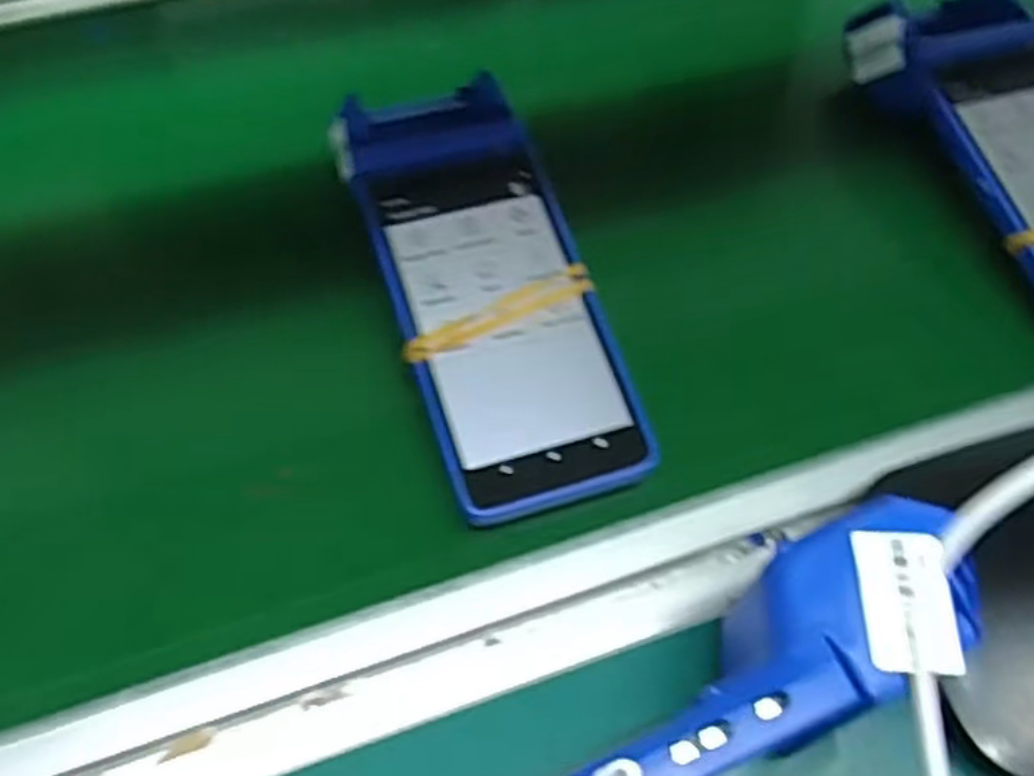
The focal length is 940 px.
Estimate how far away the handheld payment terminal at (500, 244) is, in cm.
40.8
